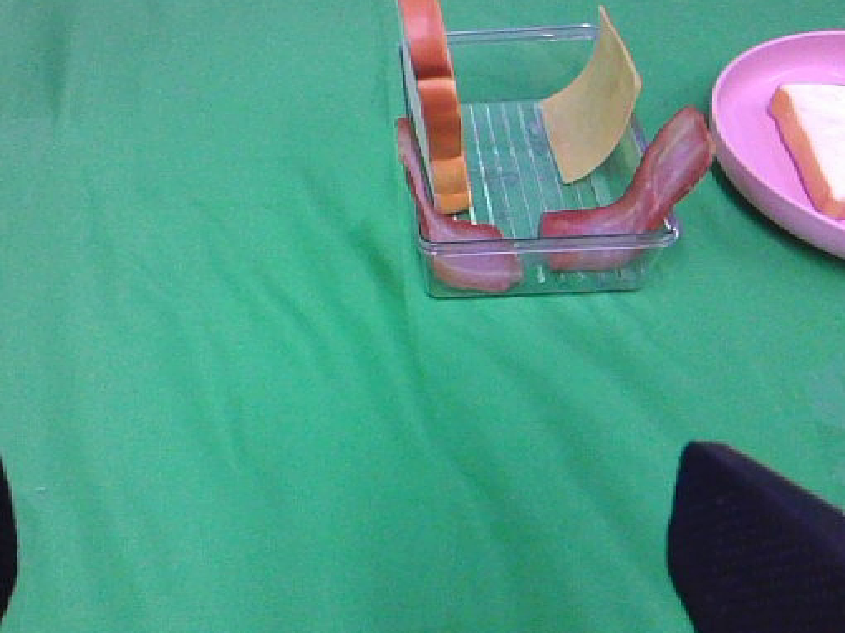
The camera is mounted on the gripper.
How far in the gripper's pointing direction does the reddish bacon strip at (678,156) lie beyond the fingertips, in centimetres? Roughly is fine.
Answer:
Still 31 centimetres.
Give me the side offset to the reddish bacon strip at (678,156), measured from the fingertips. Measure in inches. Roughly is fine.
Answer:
7 inches right, approximately.
